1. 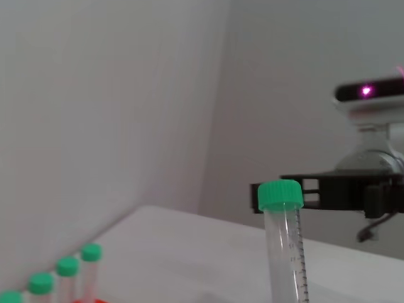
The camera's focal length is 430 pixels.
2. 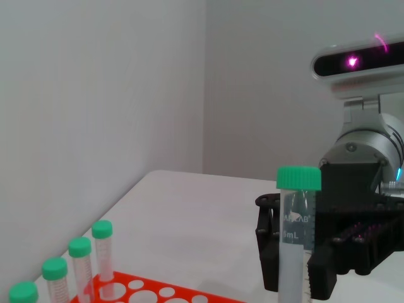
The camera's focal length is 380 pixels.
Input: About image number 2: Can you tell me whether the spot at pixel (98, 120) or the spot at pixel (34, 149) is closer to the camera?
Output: the spot at pixel (34, 149)
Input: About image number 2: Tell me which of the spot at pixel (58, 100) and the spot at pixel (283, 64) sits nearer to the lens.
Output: the spot at pixel (58, 100)
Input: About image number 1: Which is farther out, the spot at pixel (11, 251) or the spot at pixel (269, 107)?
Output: the spot at pixel (269, 107)
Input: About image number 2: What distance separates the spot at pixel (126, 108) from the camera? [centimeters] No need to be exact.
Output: roughly 65 centimeters
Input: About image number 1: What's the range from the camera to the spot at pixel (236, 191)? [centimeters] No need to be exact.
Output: roughly 110 centimeters
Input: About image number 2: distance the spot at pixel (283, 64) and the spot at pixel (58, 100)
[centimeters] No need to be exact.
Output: roughly 62 centimeters
